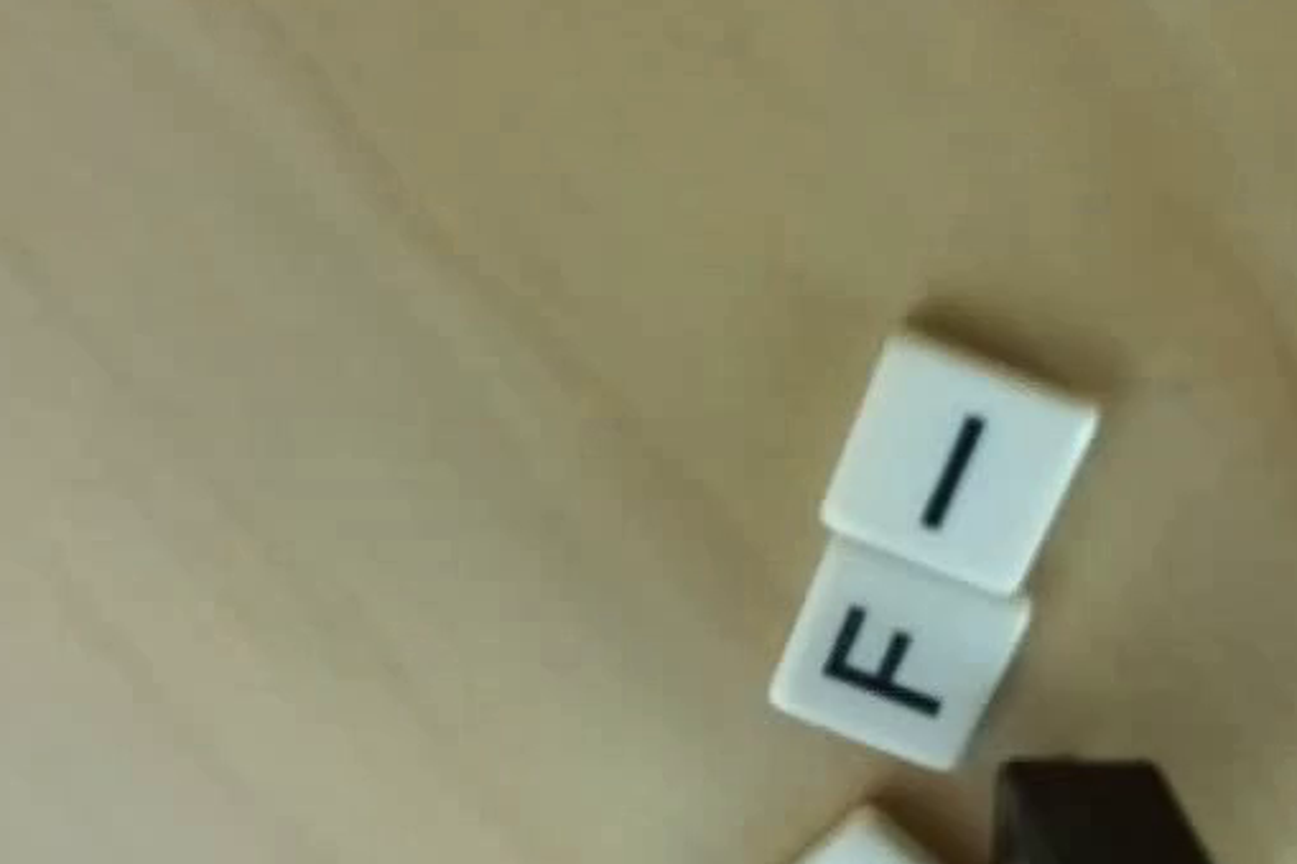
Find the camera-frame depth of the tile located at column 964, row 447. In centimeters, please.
15.5 cm
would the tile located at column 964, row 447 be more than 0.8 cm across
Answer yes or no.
Yes
